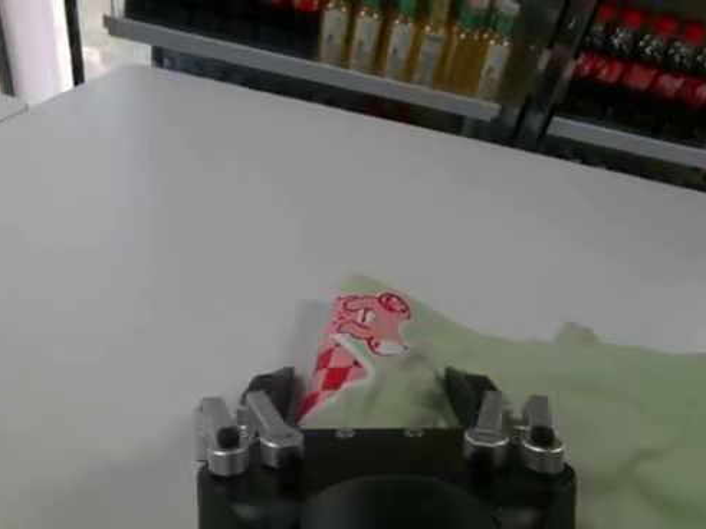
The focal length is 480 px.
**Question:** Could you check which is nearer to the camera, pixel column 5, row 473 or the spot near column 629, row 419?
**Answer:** pixel column 5, row 473

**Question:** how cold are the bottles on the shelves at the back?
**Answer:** Can't tell their temperature from a photo.

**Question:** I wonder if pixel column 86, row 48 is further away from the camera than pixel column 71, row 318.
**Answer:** Yes

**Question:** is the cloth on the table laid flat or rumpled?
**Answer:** It's rumpled, with folds and a raised edge.

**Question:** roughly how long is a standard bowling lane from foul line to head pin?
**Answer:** 60 feet, about 18.3 m

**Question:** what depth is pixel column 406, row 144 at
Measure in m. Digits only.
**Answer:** 0.555

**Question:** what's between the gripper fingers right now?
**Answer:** Part of a light green cloth with a red and pink print is between the fingers.

